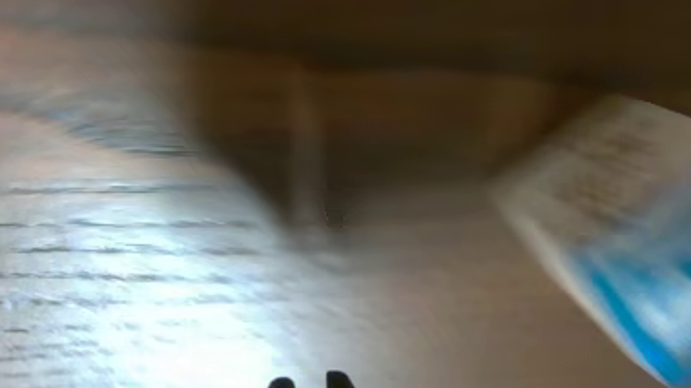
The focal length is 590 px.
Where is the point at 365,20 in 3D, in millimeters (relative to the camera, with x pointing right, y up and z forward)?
(3, 30, 103)

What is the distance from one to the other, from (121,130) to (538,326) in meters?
0.096

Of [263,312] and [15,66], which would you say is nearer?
[15,66]

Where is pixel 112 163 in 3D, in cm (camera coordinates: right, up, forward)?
(-4.2, 0.6, 10.4)

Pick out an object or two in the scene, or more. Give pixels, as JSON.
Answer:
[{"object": "blurred blue-printed cube", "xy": [666, 241]}]

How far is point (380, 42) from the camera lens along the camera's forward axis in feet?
0.343

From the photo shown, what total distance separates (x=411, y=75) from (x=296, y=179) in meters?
0.028

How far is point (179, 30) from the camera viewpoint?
0.323ft

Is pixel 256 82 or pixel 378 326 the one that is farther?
pixel 378 326

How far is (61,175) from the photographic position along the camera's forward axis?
10.4 cm

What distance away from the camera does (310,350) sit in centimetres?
12.5

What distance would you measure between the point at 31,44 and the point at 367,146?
6.1 cm

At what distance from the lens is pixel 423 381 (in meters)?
0.132

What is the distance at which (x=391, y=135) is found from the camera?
0.111 metres

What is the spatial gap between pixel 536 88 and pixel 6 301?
10.9 centimetres

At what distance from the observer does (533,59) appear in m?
0.110

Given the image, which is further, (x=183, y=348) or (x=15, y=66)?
(x=183, y=348)

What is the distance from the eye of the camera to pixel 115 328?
0.382 feet
